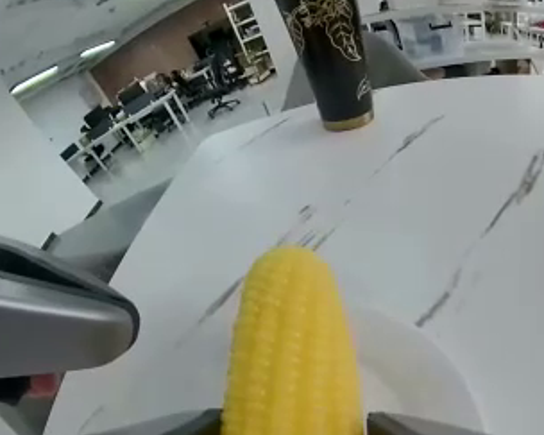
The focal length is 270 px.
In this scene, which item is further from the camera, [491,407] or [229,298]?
[229,298]

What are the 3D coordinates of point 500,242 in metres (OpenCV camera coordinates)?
(0.144, 0.009, 0.140)

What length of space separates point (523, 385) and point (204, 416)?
139mm

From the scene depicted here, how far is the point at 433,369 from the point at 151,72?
677.9 centimetres

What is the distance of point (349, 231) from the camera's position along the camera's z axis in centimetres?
19.5

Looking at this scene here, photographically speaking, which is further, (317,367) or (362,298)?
(362,298)

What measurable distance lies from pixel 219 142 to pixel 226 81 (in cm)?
610.9

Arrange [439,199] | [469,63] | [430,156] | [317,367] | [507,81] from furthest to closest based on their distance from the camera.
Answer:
[469,63]
[507,81]
[430,156]
[439,199]
[317,367]

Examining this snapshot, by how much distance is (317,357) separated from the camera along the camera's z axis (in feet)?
0.25

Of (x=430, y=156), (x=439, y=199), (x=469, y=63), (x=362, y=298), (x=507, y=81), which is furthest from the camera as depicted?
(x=469, y=63)

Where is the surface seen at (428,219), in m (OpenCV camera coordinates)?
(0.110, -0.003, 0.177)

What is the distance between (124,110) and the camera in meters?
5.11

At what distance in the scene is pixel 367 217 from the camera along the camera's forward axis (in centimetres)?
20.0

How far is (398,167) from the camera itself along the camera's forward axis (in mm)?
236

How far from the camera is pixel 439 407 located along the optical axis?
8.8cm

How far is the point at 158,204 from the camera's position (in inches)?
14.63

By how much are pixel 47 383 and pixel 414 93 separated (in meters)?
0.47

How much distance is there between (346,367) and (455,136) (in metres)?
0.27

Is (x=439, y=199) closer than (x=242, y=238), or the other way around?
(x=439, y=199)

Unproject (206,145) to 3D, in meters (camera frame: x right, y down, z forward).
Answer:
(-0.113, -0.127, 0.481)

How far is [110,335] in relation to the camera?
9.0 cm

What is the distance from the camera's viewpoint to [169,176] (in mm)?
3520

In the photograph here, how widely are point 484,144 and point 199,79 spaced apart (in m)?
6.45
